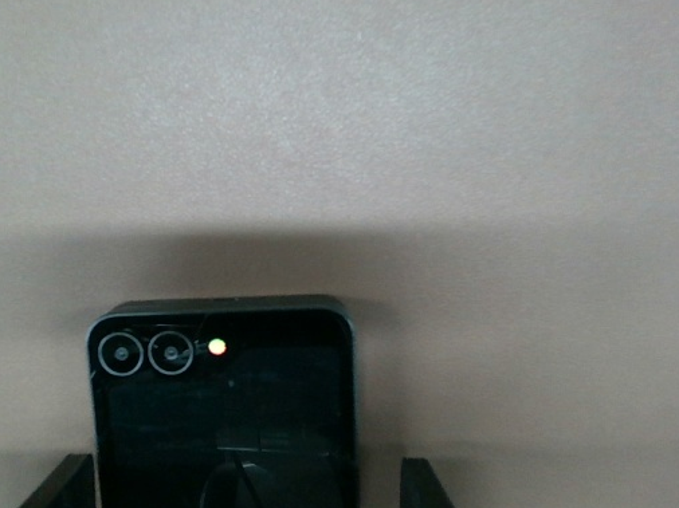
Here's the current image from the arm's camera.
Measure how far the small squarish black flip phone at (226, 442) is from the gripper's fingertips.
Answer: approximately 3.4 centimetres
